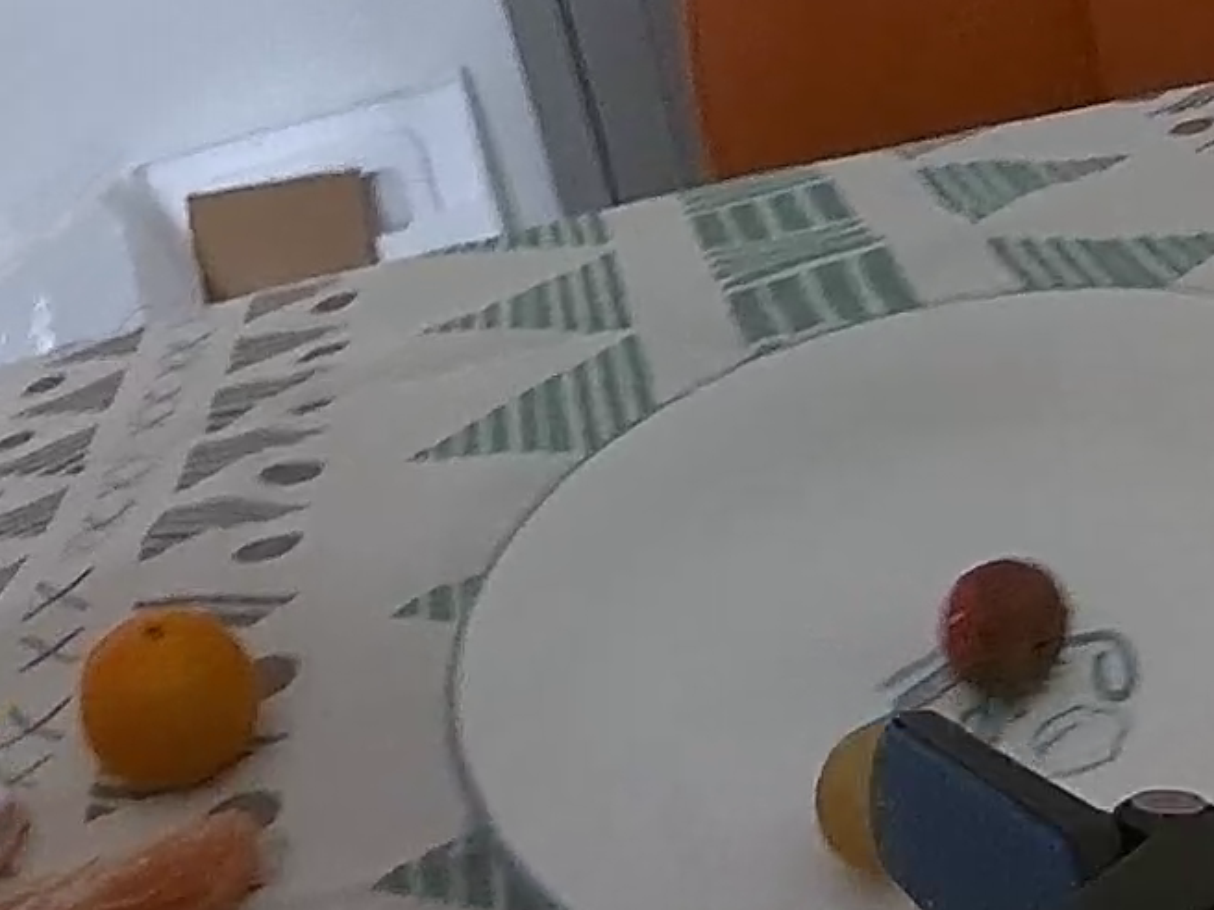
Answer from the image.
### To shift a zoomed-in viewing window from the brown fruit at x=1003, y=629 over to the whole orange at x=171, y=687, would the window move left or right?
Left.

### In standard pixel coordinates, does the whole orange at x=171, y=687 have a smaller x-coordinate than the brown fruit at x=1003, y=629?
Yes.

